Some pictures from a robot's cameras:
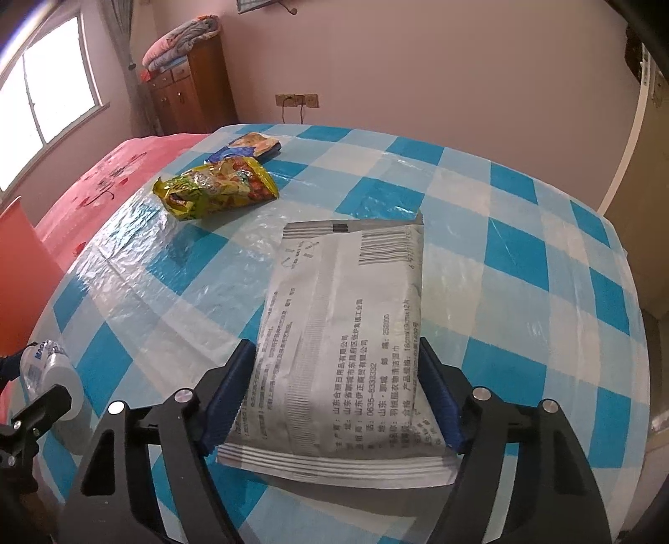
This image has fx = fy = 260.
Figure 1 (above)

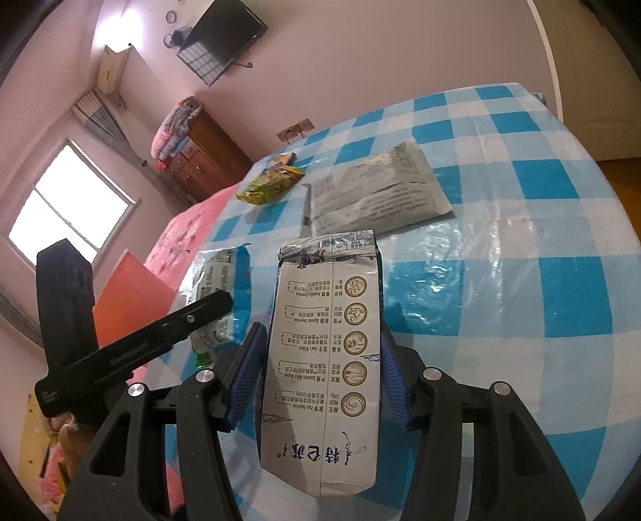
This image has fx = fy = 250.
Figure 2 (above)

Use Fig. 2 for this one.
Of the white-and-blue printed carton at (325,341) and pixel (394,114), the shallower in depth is the white-and-blue printed carton at (325,341).
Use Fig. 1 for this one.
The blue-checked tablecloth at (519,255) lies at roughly 15.4 cm from the camera.
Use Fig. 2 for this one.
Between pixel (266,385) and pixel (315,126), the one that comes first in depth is pixel (266,385).
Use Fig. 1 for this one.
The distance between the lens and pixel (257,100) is 145.0 cm.
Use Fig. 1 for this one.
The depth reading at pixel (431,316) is 13.2 cm.
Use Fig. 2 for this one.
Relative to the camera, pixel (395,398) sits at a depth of 7.7 cm.
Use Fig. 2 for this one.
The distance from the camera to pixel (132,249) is 217.0 cm.
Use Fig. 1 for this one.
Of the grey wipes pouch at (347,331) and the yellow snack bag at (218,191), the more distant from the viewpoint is the yellow snack bag.
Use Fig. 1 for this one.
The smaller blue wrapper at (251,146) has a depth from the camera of 24.3 cm.
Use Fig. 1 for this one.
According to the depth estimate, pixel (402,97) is 101.6 cm from the camera.
